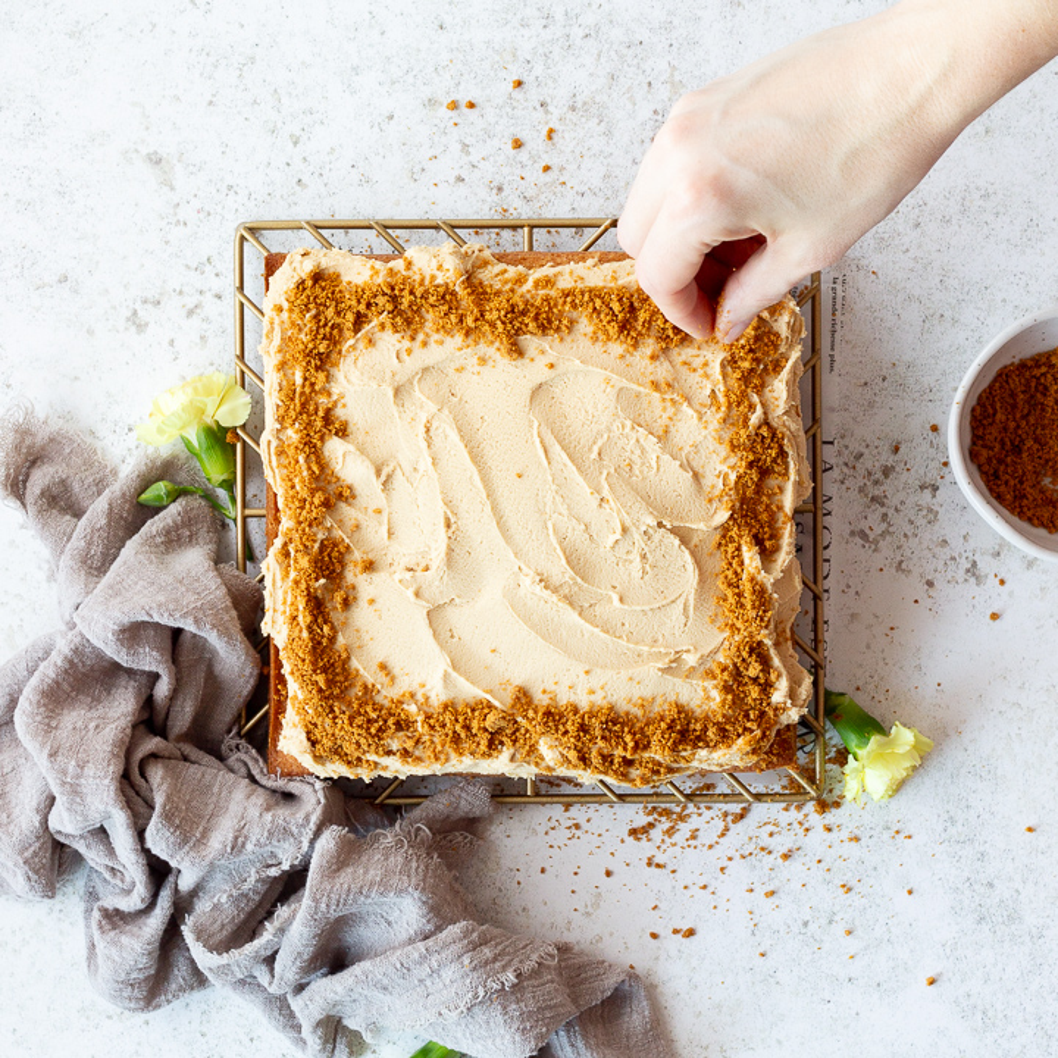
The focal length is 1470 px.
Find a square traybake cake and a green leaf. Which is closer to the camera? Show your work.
Square traybake cake: pixel (526, 522), depth ≈ 55.9 cm
Green leaf: pixel (175, 492), depth ≈ 62.2 cm
Comparison: 55.9 < 62.2
Closer to the camera: square traybake cake
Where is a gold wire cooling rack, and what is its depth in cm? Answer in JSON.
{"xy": [553, 240], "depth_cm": 62.3}
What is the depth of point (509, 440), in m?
0.560
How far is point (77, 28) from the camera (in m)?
0.635
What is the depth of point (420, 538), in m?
0.561
